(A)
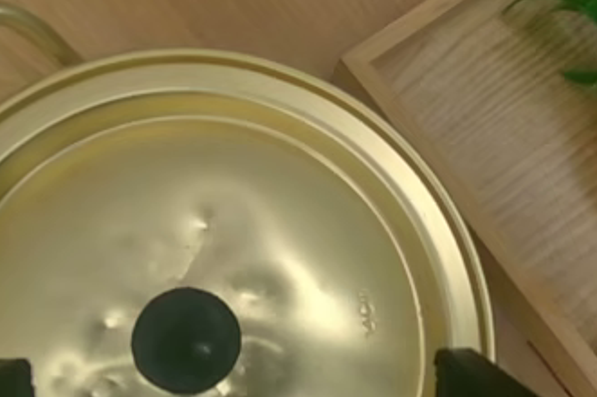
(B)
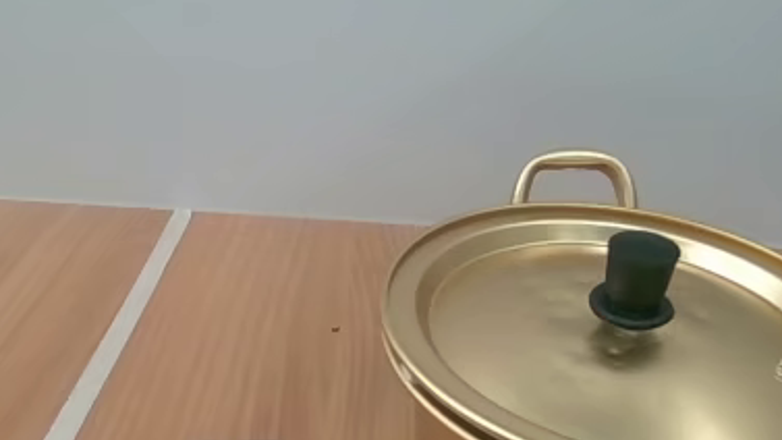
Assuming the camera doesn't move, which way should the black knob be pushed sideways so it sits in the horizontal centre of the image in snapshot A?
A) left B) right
B) right
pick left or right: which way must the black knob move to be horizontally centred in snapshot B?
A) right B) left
B) left
